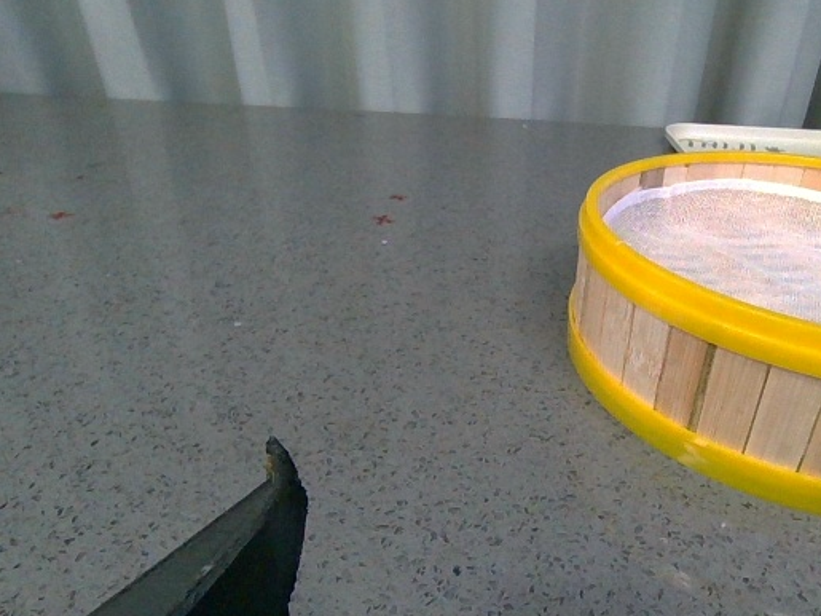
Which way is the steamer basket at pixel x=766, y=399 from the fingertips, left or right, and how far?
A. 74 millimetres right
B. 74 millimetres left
A

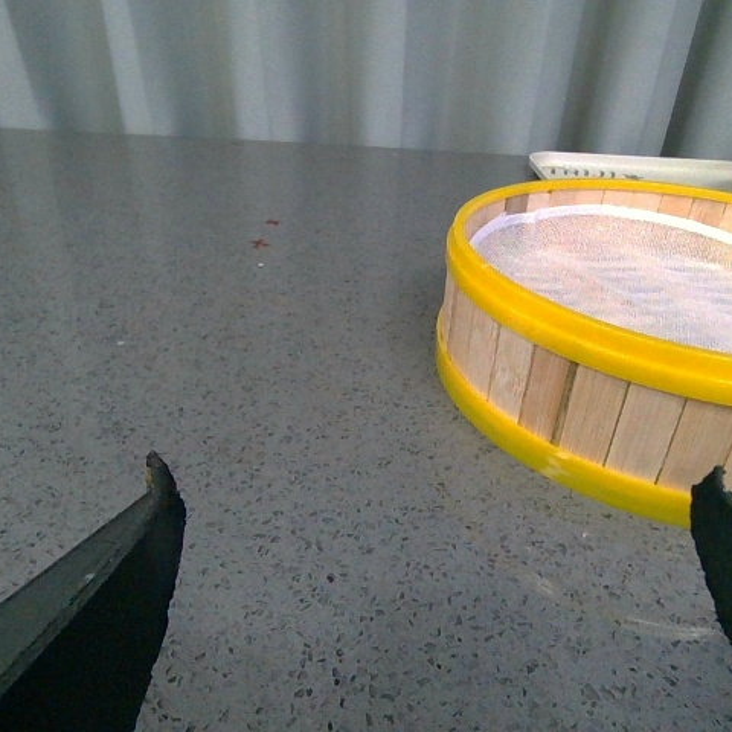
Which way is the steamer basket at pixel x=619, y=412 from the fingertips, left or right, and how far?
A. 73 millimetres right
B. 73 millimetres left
A

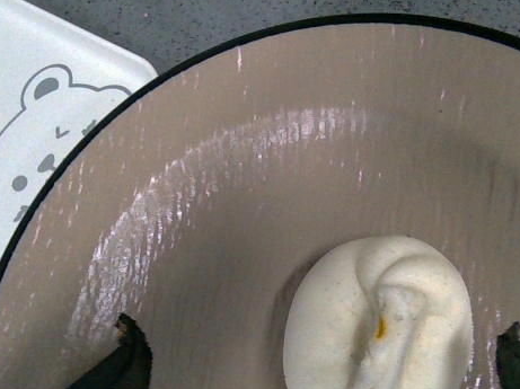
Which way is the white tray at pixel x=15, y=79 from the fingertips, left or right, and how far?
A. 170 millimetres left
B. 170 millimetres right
A

